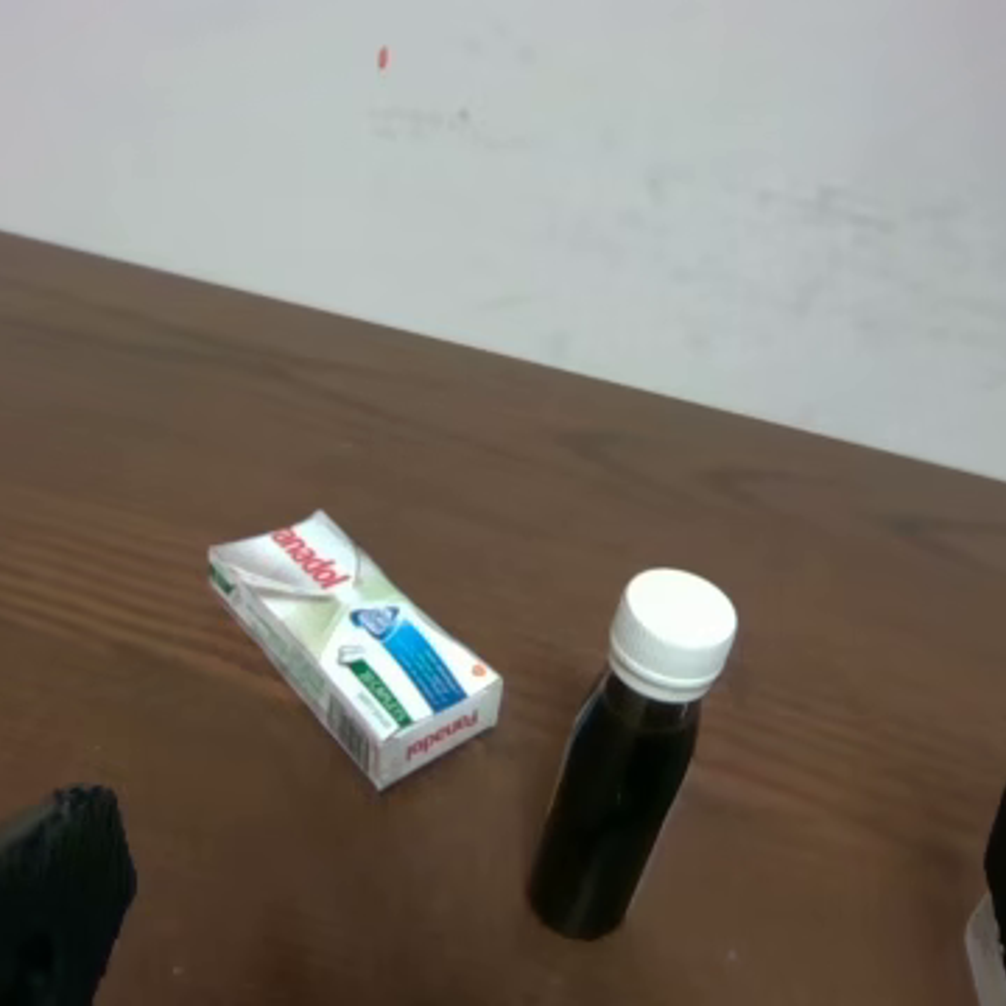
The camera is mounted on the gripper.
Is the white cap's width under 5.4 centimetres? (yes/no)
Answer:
Yes
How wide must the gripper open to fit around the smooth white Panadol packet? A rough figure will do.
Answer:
Approximately 5 centimetres
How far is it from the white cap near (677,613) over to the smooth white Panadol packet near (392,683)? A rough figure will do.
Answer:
Approximately 11 centimetres
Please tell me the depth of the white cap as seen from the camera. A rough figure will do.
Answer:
Approximately 22 centimetres
